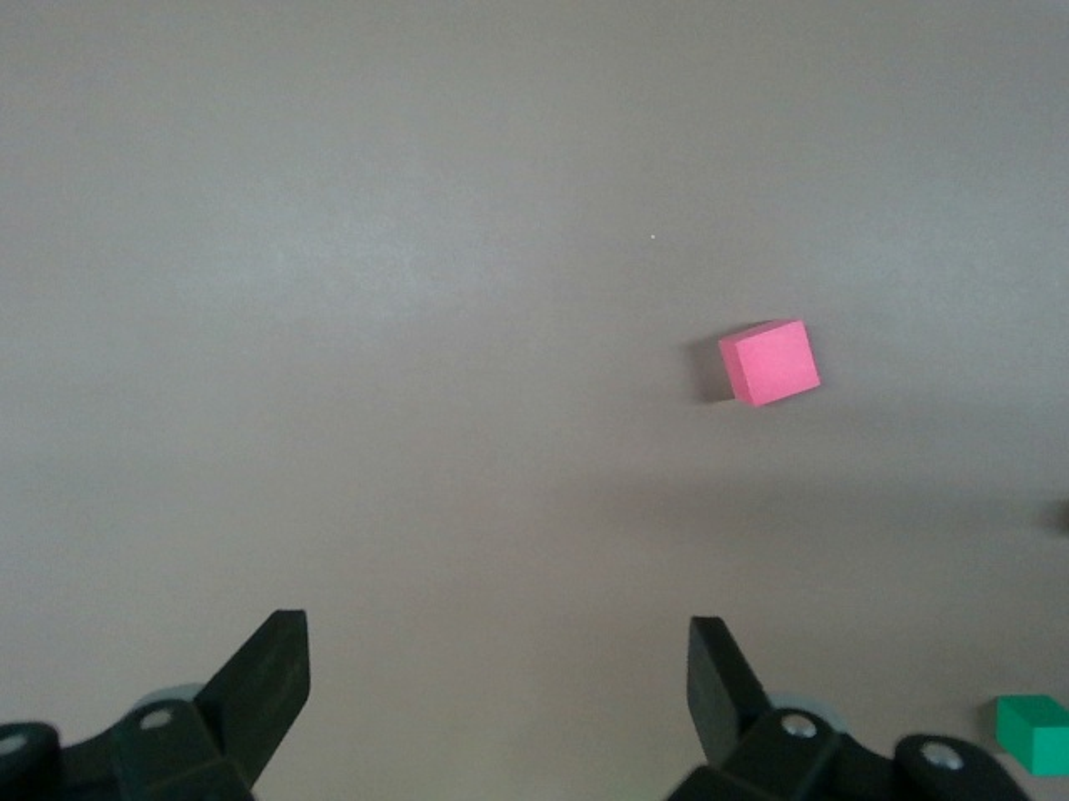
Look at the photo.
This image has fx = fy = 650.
Hit the green cube near (1033, 721) from its right side, as seen in the image: would it move toward the picture's middle?
Yes.
Shove the pink-red cube near (770, 362) away from the green cube near (1033, 721): does it go right or left in this picture?
Left.
If you read the image row by row starting at the bottom edge, which of the green cube near (1033, 721) or the pink-red cube near (770, 362) comes up first?
The green cube.
